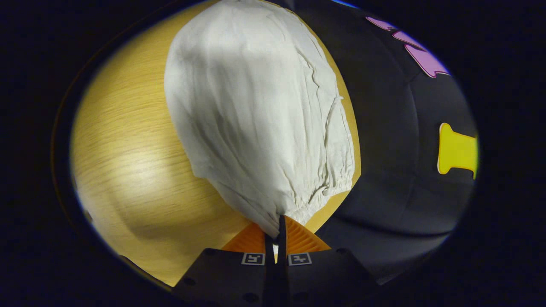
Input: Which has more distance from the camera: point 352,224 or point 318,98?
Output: When point 318,98 and point 352,224 are compared by camera distance, the farther is point 352,224.
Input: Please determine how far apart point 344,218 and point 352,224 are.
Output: A straight line from point 344,218 to point 352,224 would be 5.6 centimetres long.
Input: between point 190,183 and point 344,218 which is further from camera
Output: Between point 190,183 and point 344,218, the more distant from the lens is point 344,218.
